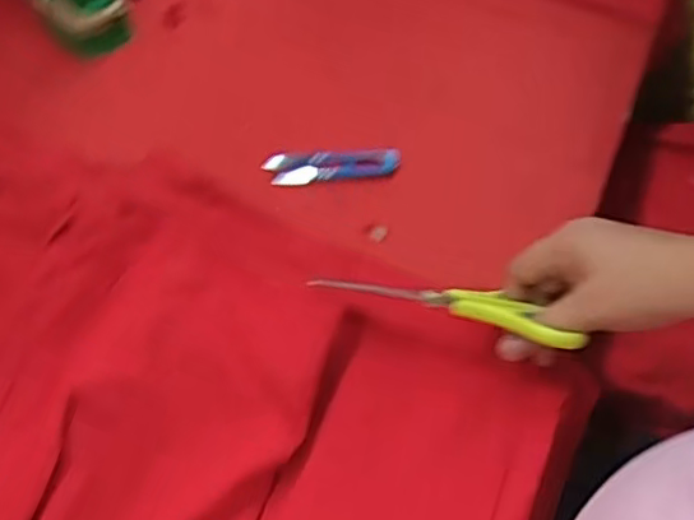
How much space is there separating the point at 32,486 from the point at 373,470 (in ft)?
0.662

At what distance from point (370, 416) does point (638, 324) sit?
17.7cm

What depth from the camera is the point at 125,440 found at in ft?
1.486

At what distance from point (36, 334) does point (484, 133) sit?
1.431ft

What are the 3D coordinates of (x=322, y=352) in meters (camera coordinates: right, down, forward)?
(-0.016, 0.059, 0.492)

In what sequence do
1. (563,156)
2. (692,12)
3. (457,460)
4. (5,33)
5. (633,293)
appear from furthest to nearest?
(692,12) → (563,156) → (5,33) → (457,460) → (633,293)

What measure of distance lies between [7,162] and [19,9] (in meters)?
0.176

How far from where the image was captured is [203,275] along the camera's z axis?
1.637 ft

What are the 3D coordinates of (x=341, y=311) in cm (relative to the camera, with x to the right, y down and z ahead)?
(-0.4, 3.4, 50.9)

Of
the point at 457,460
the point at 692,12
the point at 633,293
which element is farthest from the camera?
the point at 692,12

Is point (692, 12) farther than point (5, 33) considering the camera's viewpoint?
Yes

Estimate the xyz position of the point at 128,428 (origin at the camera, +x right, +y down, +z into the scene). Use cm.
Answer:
(-12.9, 10.0, 45.4)

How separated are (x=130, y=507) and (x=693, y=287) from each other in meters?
0.352

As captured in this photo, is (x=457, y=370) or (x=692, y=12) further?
(x=692, y=12)

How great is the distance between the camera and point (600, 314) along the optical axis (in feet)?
1.501

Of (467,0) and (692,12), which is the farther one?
(692,12)

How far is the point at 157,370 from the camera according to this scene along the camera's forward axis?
0.466m

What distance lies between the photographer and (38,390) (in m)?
0.456

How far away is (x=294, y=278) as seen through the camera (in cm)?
51.6

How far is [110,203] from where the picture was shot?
0.523m

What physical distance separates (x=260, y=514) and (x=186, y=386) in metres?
0.090

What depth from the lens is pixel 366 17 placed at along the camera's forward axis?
0.768 m

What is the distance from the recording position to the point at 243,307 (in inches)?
19.44
